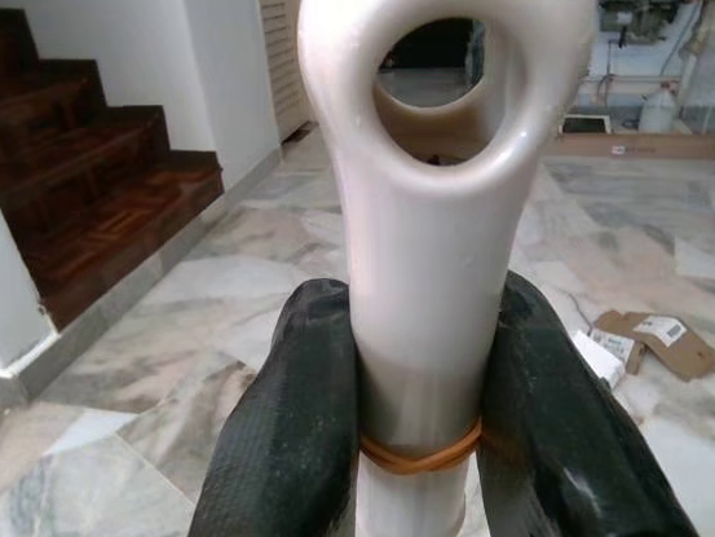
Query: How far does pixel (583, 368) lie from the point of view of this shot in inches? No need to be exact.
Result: 3 inches
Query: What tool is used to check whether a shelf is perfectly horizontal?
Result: A spirit level
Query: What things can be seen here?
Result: A white object with a hole, dark gripper fingers, an orange-brown band, dark wooden stairs, a marble floor, and some brown cardboard pieces with white labels.
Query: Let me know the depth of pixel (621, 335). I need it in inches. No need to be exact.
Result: 45 inches
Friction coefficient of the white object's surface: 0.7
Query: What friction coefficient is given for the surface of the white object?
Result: 0.7
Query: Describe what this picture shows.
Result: A gripper with two dark fingers holds a glossy white tube-shaped object with a round hole through its top, in a room with a marble floor and wooden stairs.
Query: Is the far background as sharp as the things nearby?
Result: No, the far background looks softer and a bit blurry.
